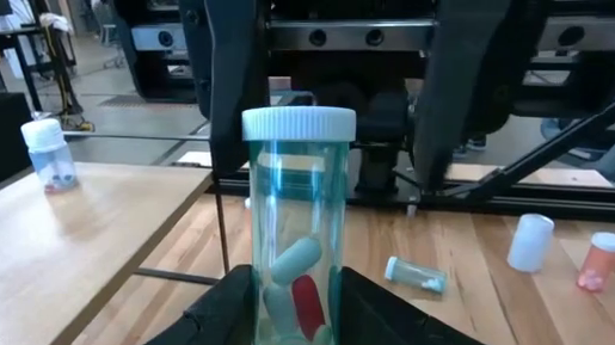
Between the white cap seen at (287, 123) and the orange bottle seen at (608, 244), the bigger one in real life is the orange bottle.
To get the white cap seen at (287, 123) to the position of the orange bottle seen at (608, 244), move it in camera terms 34.5 centimetres right, 4.7 centimetres down and 30.3 centimetres forward.
